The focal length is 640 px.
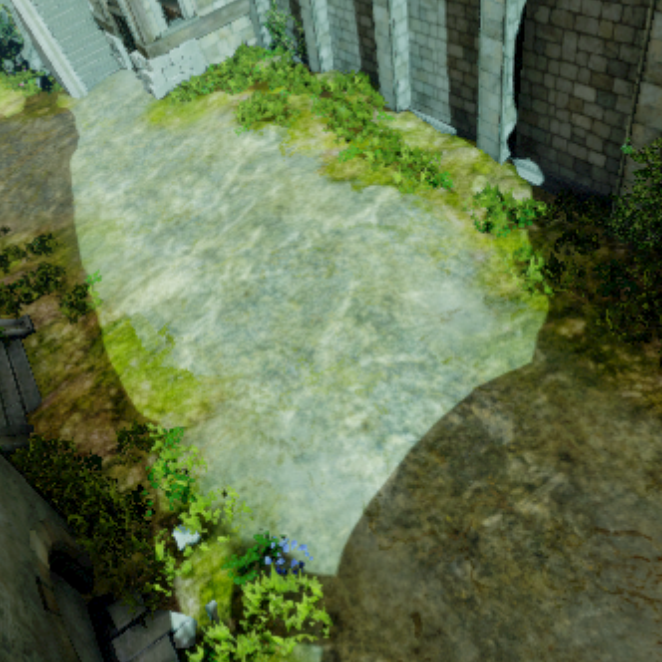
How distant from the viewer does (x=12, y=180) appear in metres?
19.9

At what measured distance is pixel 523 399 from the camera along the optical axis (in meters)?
11.1

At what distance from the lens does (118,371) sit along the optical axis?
1262 cm

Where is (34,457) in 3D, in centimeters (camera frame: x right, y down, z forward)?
(-538, 227, 1109)

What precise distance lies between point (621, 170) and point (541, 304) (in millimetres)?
2885

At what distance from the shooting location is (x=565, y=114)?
13.5 m

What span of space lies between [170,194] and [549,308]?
34.2ft

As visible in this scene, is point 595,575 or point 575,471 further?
point 575,471

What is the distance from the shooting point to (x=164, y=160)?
18.7m

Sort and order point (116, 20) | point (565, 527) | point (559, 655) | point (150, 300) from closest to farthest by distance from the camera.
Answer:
point (559, 655), point (565, 527), point (150, 300), point (116, 20)

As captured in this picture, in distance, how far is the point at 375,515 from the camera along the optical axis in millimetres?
10107

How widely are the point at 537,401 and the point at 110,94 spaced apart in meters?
19.4

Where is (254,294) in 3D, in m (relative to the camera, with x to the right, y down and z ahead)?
(-1.69, -0.82, 13.40)

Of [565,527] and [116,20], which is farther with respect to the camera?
[116,20]

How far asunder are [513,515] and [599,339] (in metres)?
3.63

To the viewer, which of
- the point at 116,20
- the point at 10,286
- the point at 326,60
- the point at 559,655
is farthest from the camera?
the point at 116,20

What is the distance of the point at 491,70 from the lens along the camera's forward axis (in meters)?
13.8

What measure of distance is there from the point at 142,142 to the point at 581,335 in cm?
1449

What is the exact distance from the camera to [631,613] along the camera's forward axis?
8860 mm

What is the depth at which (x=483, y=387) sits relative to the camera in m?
11.4

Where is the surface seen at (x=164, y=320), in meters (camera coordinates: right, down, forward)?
(-3.63, -0.26, 13.38)

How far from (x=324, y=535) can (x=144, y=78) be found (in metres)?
17.6

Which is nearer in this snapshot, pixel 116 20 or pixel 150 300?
pixel 150 300
